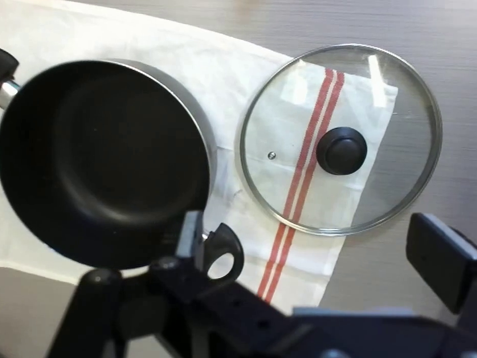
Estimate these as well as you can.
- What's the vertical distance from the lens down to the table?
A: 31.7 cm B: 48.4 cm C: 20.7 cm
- B
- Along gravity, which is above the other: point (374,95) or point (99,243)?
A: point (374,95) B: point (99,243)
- B
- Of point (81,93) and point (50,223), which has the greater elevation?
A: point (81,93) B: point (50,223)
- B
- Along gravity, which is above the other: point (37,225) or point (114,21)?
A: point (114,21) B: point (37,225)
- B
